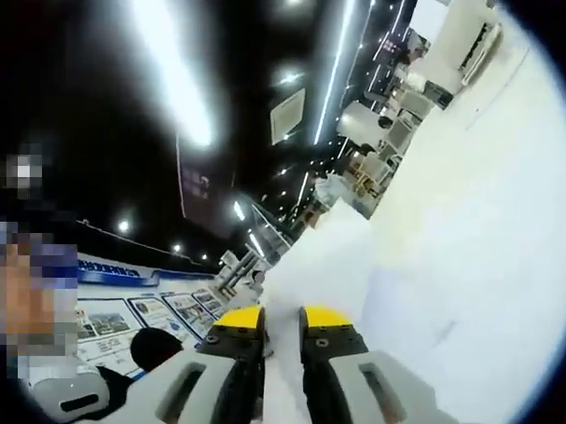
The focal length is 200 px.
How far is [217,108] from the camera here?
7.223 feet

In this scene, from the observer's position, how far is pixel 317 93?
11.566ft

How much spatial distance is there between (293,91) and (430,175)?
326.8 centimetres

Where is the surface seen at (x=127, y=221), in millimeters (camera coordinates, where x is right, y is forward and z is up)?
(-2161, 2108, -106)

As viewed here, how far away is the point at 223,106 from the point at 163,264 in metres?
2.900

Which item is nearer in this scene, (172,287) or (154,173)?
(154,173)

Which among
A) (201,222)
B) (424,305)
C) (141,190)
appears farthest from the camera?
(141,190)

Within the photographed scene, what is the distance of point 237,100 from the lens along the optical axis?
233.0 cm

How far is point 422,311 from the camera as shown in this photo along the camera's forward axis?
0.128m

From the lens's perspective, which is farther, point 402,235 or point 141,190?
point 141,190

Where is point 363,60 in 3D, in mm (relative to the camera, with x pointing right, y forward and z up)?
(2116, 3728, 4048)

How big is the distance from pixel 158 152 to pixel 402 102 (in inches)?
117.22

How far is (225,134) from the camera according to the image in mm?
2629

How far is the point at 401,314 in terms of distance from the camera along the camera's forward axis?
0.155 metres

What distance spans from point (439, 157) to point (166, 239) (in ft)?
12.003

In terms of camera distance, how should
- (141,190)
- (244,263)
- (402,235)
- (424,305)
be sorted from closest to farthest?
(424,305)
(402,235)
(141,190)
(244,263)

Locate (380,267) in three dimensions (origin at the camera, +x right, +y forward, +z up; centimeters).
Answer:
(16.4, 29.2, -9.2)

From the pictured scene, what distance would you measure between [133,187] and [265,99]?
226.3 cm

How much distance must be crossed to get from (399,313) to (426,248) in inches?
3.63

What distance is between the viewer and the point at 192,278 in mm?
3855

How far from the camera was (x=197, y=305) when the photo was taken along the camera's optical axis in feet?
9.483

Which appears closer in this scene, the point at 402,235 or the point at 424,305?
the point at 424,305

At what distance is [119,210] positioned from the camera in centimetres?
191.7
